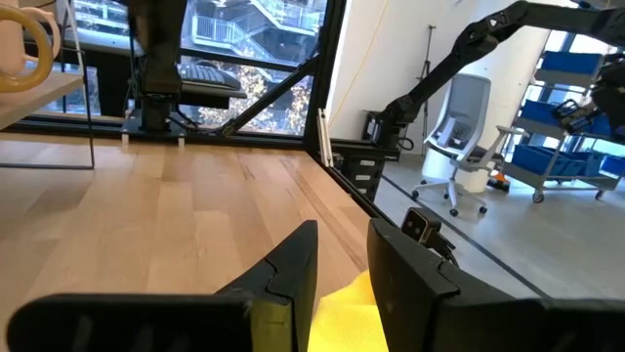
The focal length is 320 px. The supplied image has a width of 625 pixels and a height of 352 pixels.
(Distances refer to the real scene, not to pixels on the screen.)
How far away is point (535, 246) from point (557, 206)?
124.9 cm

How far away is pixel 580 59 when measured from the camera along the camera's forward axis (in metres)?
2.698

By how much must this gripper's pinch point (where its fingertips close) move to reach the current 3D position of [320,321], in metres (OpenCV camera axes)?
(-0.005, 0.110, 0.178)

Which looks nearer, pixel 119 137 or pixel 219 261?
pixel 219 261

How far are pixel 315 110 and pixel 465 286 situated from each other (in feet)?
2.462

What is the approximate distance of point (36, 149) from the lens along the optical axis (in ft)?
1.808

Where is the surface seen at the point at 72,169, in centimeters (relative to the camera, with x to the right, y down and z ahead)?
(-39.4, -1.6, 50.8)

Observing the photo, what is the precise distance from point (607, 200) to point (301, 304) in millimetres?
4887

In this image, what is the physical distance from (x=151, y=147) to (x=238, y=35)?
1.838 m

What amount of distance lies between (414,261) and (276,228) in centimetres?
39.5

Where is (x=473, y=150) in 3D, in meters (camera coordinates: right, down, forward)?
(1.149, -0.212, 2.291)

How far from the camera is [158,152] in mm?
649

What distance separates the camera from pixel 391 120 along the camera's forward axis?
0.878 metres

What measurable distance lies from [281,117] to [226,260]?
524 mm

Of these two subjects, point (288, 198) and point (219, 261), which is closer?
point (219, 261)

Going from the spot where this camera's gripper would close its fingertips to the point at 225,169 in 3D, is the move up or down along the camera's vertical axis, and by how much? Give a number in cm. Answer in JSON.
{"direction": "up", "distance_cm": 3.8}

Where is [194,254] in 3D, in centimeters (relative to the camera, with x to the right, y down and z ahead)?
(-14.2, 8.9, 37.1)

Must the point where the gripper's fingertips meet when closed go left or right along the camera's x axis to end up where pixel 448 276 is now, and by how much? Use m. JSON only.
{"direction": "right", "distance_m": 0.018}

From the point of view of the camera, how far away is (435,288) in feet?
0.198

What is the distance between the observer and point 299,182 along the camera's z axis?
0.632 metres

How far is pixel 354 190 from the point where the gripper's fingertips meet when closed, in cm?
53.1

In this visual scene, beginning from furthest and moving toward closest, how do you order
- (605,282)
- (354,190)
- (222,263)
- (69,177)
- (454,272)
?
1. (605,282)
2. (354,190)
3. (69,177)
4. (222,263)
5. (454,272)

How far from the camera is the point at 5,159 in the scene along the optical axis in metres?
0.497

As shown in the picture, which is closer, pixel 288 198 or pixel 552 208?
pixel 288 198

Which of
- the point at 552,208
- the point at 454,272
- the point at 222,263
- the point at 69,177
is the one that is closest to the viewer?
the point at 454,272

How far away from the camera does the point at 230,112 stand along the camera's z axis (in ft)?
3.743

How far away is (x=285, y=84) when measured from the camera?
742 mm
